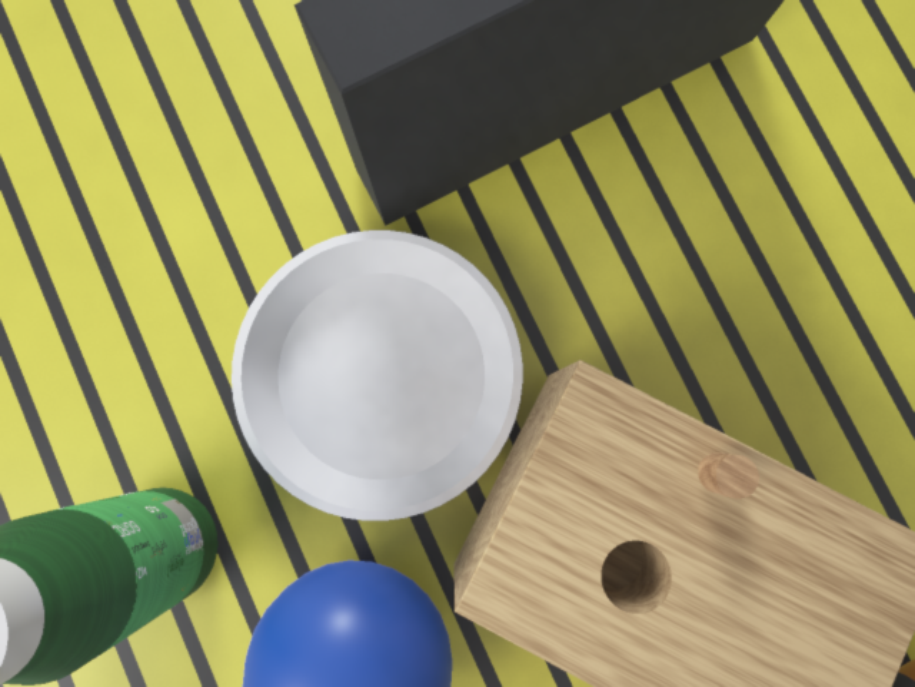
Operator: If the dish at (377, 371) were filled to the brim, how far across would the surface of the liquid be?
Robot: Approximately 0.10 meters.
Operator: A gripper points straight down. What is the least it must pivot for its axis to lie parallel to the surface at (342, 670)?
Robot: Approximately 68 degrees.
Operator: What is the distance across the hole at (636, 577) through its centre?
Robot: Approximately 0.02 meters.
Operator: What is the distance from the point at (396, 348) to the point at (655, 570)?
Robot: Approximately 0.12 meters.
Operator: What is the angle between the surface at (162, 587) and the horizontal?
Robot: Approximately 90 degrees.
